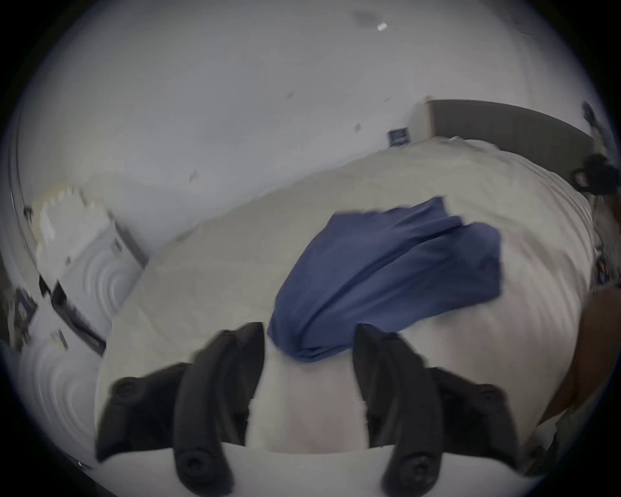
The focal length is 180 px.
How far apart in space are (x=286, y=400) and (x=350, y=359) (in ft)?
0.340

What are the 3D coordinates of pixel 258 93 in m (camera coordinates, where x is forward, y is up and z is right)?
(0.696, 0.803, -0.270)

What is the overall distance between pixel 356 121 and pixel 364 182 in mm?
588

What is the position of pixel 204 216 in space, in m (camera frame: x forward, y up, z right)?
(0.953, 0.194, -0.628)

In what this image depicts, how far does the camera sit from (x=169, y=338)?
1.019 feet

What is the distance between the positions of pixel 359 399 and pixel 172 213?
3.946 ft

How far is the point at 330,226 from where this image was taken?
0.417 metres

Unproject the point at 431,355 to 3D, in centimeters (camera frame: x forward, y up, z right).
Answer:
(17.7, -13.7, 15.5)

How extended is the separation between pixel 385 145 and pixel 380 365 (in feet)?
4.229

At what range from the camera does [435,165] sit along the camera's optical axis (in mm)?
581

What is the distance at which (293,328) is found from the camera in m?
0.248

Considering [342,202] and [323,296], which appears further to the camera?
[342,202]

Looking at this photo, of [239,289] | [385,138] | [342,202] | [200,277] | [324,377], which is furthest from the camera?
[385,138]

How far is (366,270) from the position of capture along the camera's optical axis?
0.879ft

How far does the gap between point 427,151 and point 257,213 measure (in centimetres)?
89.0

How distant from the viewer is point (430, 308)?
8.37 inches

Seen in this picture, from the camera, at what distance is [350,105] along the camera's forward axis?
0.839 meters

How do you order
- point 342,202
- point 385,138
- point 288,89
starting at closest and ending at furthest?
point 342,202 → point 288,89 → point 385,138

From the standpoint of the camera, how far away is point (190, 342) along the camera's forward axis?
294mm

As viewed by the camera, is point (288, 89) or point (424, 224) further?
point (288, 89)

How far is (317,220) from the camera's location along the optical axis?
0.506 meters

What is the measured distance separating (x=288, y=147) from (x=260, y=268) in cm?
77.1
